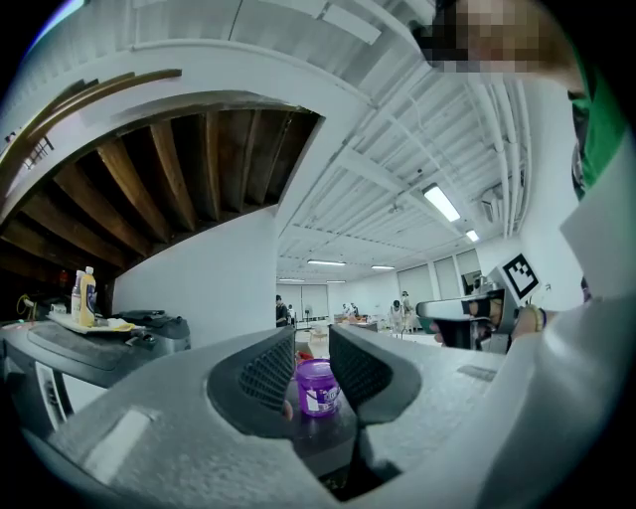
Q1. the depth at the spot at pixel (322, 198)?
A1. Approximately 209 centimeters

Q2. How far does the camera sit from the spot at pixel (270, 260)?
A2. Approximately 176 centimeters

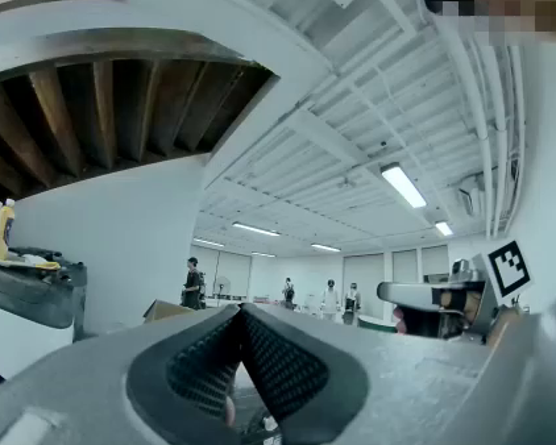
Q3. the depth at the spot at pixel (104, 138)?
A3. Approximately 94 centimeters

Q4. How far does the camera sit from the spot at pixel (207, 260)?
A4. Approximately 565 centimeters

